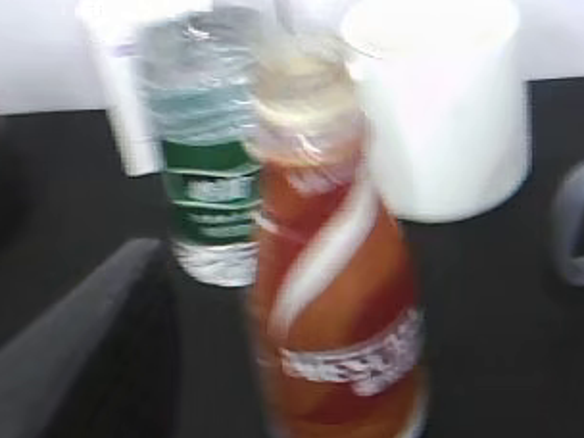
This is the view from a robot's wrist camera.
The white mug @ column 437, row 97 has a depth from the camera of 0.396 metres.
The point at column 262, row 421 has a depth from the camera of 0.336 metres.
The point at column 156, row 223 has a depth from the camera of 0.455 metres.
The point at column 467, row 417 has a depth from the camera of 0.313 metres.
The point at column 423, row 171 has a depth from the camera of 0.405 metres.
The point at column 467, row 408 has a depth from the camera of 0.317 metres.
